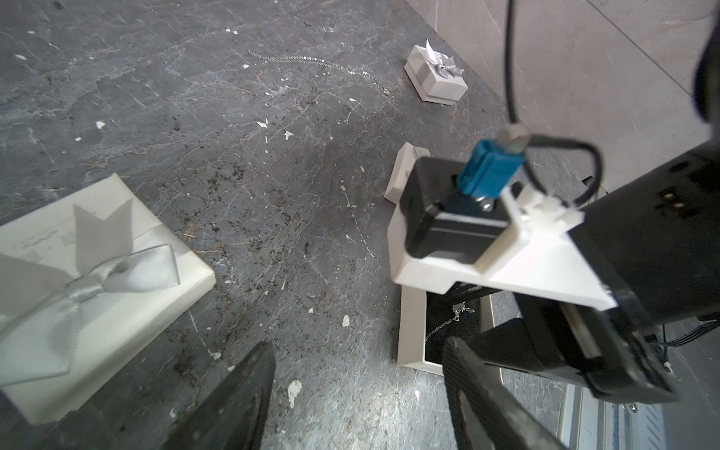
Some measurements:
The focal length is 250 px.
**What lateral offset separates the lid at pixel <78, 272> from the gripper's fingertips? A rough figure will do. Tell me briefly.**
For the lid at pixel <78, 272>: 12 centimetres to the left.

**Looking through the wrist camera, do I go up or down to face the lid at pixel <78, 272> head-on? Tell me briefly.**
Shift up, then it points at the lid at pixel <78, 272>.

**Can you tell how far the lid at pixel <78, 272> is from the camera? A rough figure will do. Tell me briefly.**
About 11 centimetres.

